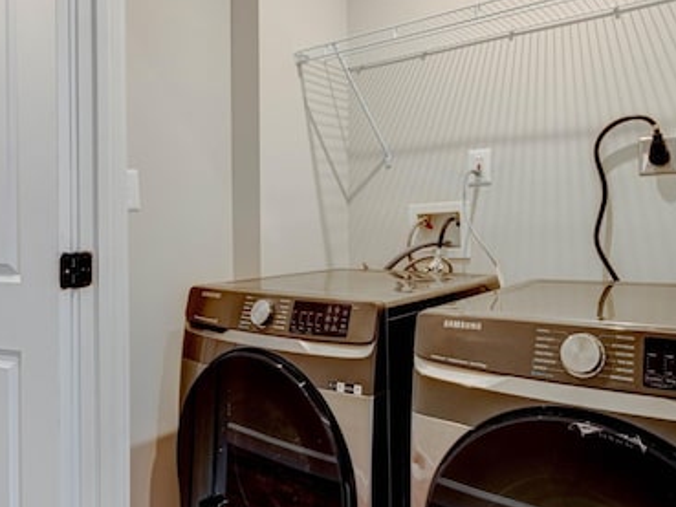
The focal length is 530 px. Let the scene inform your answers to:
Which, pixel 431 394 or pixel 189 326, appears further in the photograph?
pixel 189 326

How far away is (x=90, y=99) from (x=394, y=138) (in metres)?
1.00

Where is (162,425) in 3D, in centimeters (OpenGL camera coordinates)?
(-51, -51, -165)

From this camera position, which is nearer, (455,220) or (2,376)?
(2,376)

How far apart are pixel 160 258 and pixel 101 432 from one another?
0.49m

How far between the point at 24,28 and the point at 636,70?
1.57 m

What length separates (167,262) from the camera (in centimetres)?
165

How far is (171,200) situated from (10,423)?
2.28ft

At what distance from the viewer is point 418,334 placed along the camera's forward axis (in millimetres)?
1026

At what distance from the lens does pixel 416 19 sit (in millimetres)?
1847

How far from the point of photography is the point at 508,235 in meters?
1.66

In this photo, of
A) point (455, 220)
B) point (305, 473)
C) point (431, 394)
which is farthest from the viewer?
point (455, 220)

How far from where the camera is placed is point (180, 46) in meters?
1.68

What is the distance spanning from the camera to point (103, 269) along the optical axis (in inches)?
54.5

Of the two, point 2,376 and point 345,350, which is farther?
point 2,376

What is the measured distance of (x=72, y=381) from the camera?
1343mm

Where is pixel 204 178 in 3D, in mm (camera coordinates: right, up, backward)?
(-419, 243, -1749)

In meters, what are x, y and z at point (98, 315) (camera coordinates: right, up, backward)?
(-0.58, -0.15, -1.38)

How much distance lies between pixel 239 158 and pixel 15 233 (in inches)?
26.9

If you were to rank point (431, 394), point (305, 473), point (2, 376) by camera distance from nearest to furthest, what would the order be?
point (431, 394)
point (305, 473)
point (2, 376)

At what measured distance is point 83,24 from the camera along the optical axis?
4.39 feet

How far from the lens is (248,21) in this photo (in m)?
1.78

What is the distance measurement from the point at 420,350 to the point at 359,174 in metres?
1.15
